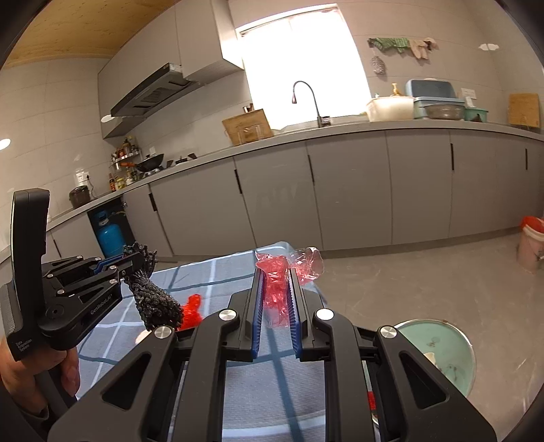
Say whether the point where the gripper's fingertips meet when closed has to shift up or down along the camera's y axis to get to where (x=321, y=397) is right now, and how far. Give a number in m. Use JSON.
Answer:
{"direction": "down", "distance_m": 0.146}

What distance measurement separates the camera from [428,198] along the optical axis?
36.06 inches

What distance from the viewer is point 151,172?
158.4 centimetres

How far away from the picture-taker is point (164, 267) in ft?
5.464

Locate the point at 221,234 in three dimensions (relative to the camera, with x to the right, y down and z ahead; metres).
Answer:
(-0.344, 0.073, 1.404)

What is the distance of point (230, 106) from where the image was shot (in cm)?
157.7

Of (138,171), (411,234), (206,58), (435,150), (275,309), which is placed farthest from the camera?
(138,171)

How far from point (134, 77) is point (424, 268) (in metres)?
2.800

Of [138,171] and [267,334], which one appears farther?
[138,171]

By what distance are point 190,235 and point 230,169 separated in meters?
0.623

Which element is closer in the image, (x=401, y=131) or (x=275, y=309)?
(x=275, y=309)

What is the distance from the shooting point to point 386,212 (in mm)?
1029

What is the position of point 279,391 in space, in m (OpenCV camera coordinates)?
(0.008, 0.186, 0.179)

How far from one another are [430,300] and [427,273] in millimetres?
208

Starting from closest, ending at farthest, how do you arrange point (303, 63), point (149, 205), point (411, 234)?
1. point (411, 234)
2. point (303, 63)
3. point (149, 205)

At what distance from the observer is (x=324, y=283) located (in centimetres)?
107.6

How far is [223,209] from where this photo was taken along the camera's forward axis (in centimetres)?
132.0

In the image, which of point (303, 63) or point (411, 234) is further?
point (303, 63)

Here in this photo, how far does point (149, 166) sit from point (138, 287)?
186.0 centimetres

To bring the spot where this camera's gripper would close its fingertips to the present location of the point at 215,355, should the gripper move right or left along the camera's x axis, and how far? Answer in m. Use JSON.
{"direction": "left", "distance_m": 0.020}

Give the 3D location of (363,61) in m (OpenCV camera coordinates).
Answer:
(0.694, -1.234, 1.120)

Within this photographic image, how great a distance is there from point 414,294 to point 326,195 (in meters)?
0.692

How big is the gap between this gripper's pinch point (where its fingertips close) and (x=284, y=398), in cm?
15.8

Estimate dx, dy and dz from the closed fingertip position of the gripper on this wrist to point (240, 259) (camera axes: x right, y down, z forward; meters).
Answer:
(-0.078, 0.048, 0.365)

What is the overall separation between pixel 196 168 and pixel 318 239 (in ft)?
2.898

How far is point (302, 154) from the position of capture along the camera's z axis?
3.432ft

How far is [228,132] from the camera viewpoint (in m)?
1.540
